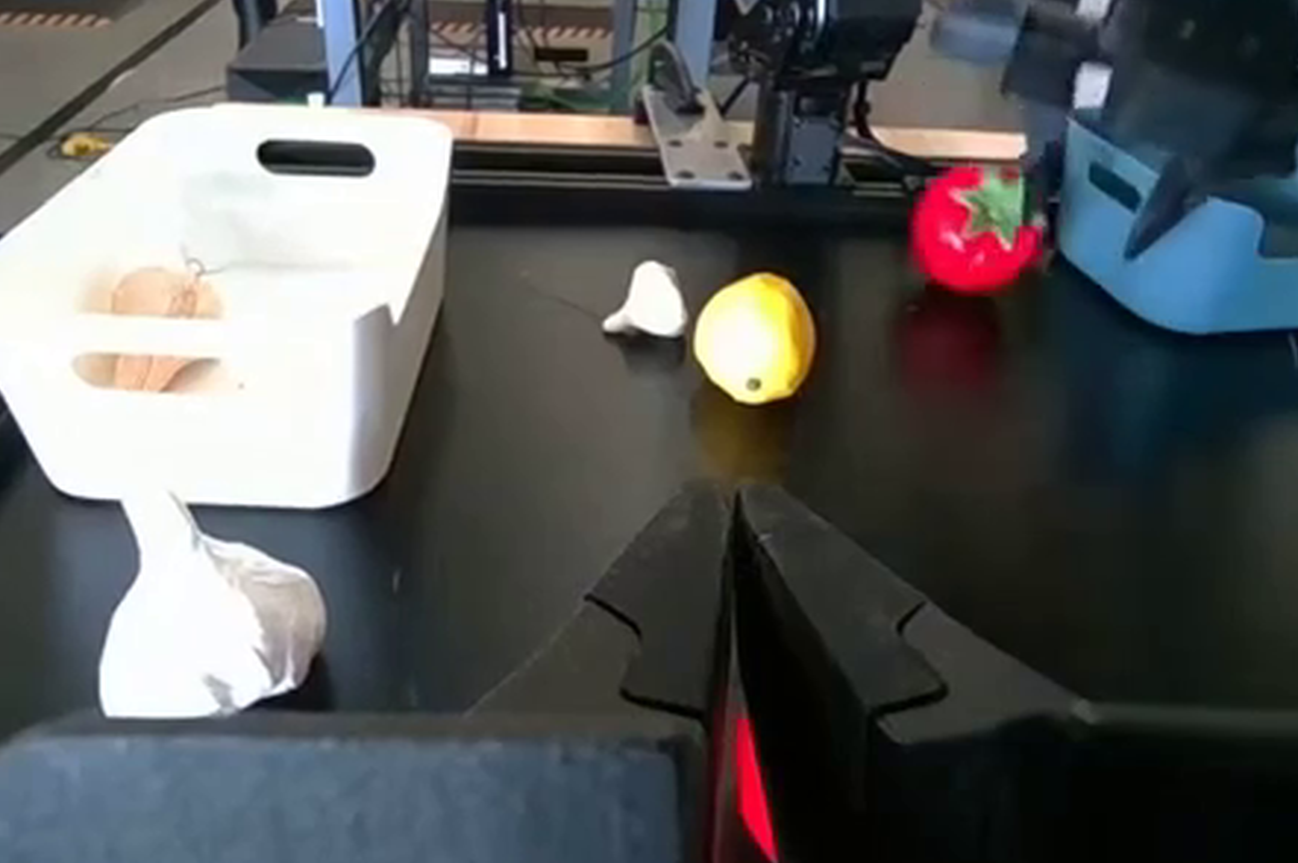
What width must the gripper clear to close on the lemon seen at (x=756, y=321) in meters?
That'd be about 0.051 m.
Tell me the distance from the viewpoint to the white basket seen at (x=321, y=248). Report lengths in meters.
Around 0.478 m.
How far into the scene is the lemon seen at (x=756, y=321), counting from the camera in meters?
About 0.399 m.
Tell me the width of the red tomato seen at (x=973, y=236) in the real world. Report lengths in meters.
Best guess: 0.055 m.
Checking: how far is the red tomato seen at (x=973, y=236) from the lemon seen at (x=756, y=321) in meters?
roughly 0.153 m
